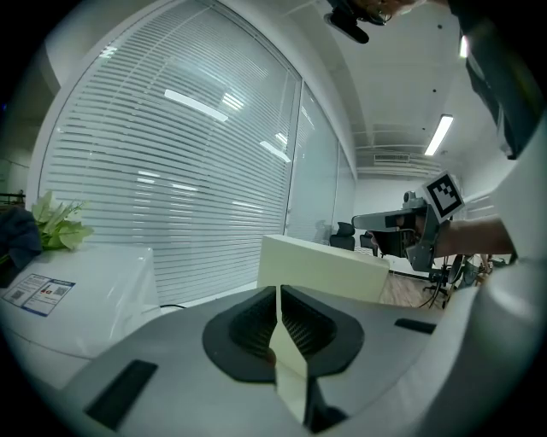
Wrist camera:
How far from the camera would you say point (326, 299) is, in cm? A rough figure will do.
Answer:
8 cm
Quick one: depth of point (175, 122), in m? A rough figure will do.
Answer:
0.31 m
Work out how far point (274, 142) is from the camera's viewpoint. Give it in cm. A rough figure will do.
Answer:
67 cm
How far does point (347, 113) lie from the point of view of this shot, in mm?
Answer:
1752 mm
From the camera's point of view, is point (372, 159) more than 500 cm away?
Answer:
no
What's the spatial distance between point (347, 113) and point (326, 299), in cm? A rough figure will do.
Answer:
290 cm
